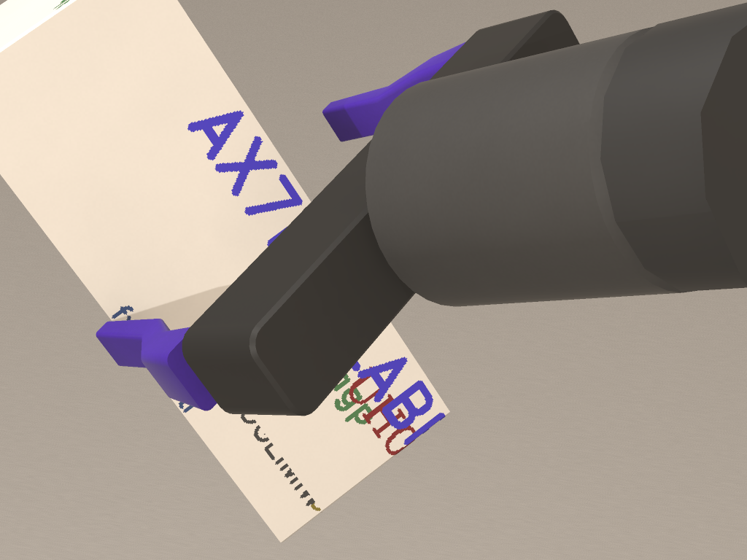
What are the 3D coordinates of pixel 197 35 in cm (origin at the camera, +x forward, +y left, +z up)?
(38.6, 4.8, 6.7)

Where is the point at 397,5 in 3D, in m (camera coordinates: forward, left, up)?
(2.621, -0.045, 0.511)

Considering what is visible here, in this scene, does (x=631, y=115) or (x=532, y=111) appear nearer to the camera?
(x=631, y=115)

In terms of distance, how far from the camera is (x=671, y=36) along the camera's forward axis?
280 millimetres

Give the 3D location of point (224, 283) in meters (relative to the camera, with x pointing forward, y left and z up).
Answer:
(0.405, 0.043, -0.001)

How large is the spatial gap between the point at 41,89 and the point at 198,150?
0.150ft

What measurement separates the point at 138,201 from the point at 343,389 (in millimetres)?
86

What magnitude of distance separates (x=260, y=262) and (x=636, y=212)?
107 mm

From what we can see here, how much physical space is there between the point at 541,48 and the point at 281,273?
104mm

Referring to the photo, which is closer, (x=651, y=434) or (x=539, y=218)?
(x=539, y=218)

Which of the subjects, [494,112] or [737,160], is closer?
[737,160]

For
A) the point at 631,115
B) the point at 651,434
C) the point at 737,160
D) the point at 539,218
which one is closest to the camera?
the point at 737,160

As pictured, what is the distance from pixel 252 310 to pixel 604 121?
9.5 centimetres

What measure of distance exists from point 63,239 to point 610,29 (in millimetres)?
2248

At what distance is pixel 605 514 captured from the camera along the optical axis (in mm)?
1604

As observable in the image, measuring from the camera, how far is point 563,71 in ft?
0.979

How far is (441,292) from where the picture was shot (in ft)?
1.113

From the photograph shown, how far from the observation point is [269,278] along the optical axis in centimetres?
33.7

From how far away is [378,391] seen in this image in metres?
0.430

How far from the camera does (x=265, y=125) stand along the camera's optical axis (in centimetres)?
229.1

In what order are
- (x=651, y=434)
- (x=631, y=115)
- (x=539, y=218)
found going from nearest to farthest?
(x=631, y=115)
(x=539, y=218)
(x=651, y=434)

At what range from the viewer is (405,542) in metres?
1.575

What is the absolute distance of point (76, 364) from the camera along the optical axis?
182.7cm
